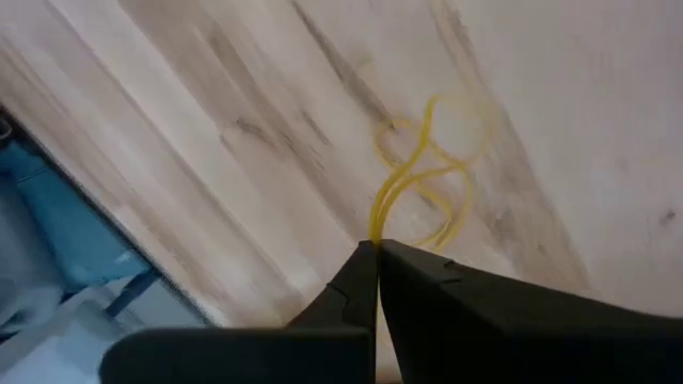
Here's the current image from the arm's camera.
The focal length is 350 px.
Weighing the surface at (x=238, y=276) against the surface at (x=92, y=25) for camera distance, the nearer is the surface at (x=92, y=25).
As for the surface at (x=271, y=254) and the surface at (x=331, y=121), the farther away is the surface at (x=271, y=254).
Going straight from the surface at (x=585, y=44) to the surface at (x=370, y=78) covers 11 cm.
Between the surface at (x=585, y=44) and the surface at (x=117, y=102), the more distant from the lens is the surface at (x=117, y=102).
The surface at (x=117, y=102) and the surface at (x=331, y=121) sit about 18 cm from each other.
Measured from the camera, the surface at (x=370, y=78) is 20 cm away.
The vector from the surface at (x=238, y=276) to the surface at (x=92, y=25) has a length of 23 cm.
